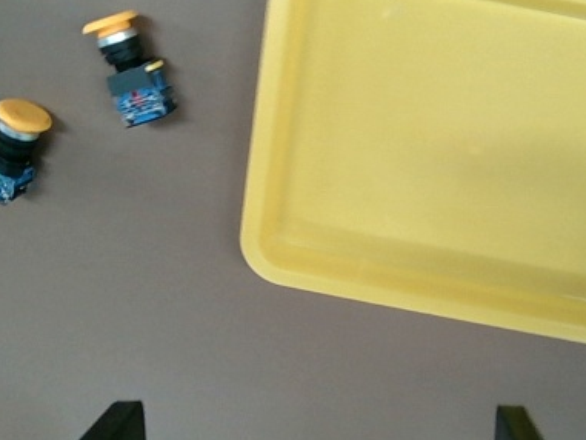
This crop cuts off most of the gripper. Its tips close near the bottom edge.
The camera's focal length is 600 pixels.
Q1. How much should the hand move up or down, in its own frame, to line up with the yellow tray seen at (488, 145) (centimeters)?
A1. up by 6.9

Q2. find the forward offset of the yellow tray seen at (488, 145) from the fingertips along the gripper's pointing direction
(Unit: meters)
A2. 0.303

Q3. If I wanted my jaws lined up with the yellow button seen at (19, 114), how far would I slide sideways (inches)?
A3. left by 9.8

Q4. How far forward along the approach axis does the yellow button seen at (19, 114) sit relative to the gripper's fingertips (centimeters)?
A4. 29.5

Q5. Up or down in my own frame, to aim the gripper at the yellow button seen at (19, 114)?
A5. up

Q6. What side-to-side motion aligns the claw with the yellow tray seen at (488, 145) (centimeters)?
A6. right by 10.7

